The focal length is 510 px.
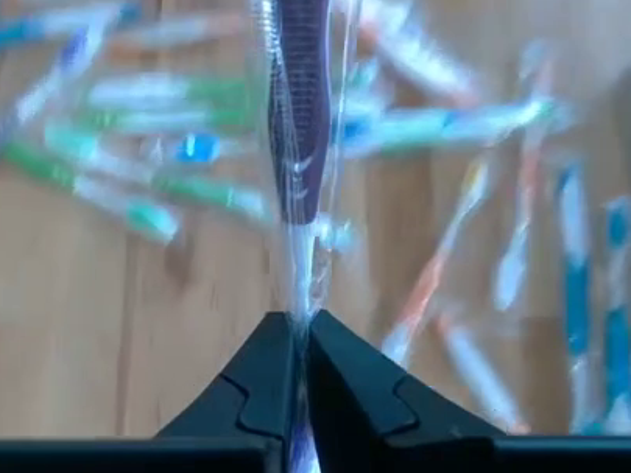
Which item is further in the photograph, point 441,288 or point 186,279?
point 441,288

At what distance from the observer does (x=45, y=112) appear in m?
0.279

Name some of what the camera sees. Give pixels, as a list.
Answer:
- clear wrapper [298,150]
- wrapped toothbrush [296,297]

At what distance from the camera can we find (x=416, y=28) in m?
0.355

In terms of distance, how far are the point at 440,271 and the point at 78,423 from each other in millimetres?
214

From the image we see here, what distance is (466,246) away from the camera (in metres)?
0.313

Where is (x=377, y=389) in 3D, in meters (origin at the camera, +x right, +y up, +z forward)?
(0.008, -0.021, 0.071)

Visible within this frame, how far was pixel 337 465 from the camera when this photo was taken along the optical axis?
77 mm

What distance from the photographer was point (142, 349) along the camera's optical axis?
10.14 inches

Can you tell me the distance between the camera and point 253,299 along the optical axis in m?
0.278

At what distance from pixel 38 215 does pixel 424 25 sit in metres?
0.279

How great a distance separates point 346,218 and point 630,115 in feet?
0.676

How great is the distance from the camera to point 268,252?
0.288 metres

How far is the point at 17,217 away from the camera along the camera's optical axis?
0.264m

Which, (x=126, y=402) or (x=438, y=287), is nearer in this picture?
(x=126, y=402)

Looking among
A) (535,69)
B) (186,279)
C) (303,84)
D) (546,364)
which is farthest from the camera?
(535,69)

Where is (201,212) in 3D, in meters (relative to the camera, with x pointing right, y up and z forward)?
(-0.066, 0.014, 0.286)
